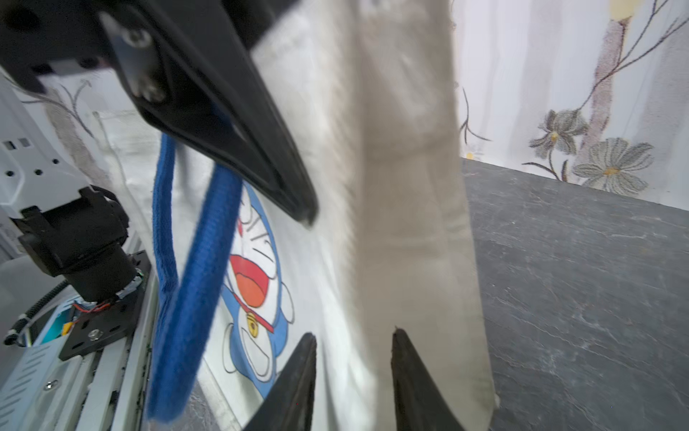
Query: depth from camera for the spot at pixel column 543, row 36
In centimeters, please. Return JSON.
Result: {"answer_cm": 47.4}
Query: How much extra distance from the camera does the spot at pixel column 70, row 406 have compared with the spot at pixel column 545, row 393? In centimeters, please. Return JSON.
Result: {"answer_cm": 4.3}
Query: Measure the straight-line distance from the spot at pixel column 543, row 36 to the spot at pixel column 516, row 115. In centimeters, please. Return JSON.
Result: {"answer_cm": 13.9}
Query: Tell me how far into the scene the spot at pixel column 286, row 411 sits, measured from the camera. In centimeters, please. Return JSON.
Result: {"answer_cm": 6.1}
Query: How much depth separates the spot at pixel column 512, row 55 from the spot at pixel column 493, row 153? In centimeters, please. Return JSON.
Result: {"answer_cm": 9.2}
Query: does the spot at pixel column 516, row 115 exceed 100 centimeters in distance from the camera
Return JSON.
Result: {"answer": false}
